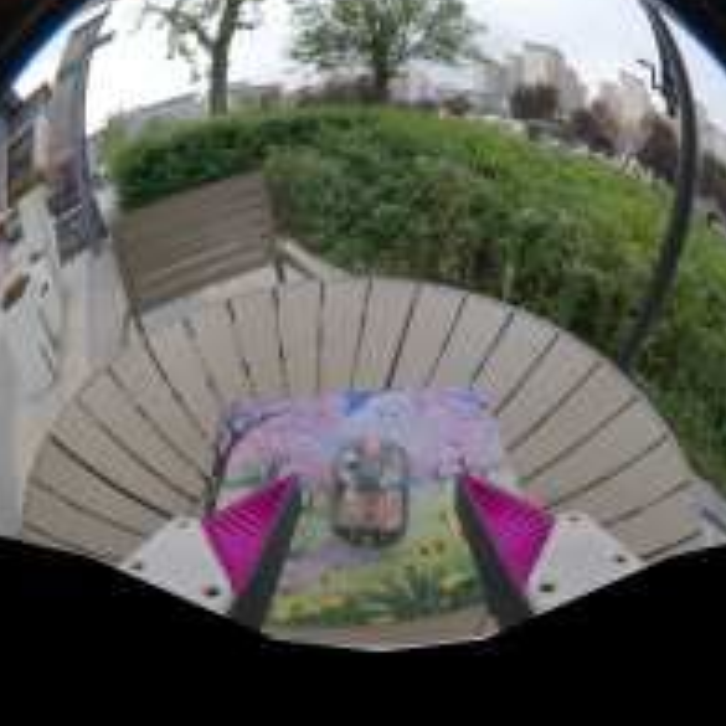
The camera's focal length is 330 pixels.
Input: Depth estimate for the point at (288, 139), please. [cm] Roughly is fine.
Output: 281 centimeters
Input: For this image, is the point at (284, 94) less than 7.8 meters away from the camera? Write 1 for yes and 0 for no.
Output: 1
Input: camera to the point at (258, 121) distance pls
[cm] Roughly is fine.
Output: 255 centimeters
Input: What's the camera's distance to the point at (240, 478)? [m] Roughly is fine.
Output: 0.26 meters
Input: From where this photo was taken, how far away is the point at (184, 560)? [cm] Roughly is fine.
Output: 7 centimeters
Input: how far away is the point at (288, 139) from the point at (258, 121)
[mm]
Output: 417 millimeters
